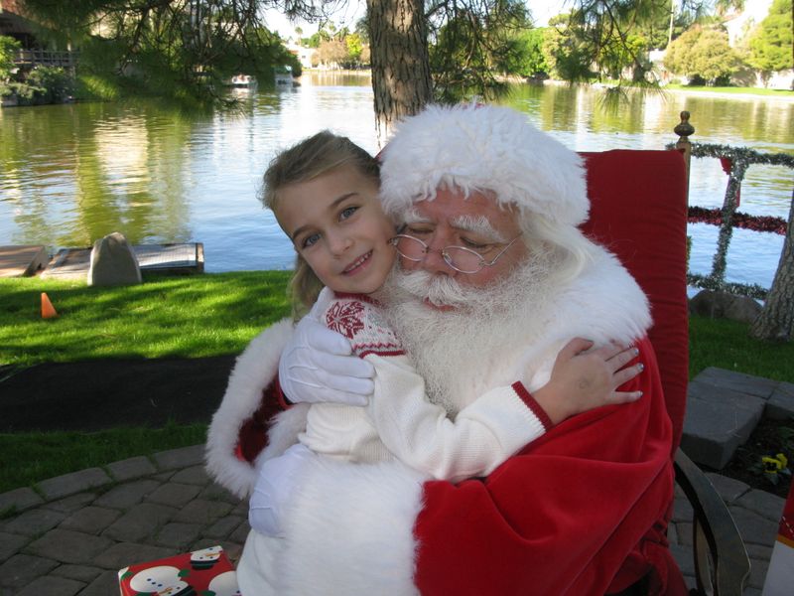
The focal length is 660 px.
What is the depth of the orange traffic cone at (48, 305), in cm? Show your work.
Edges: (44, 292), (50, 318)
True span ≈ 26.9 cm
Span in pixels = sqrt((50 - 44)^2 + (318 - 292)^2) = 27 px
Distance from the camera = focal length * true span / span in pixels = 660 * 26.9 / 27 = 657.6 cm
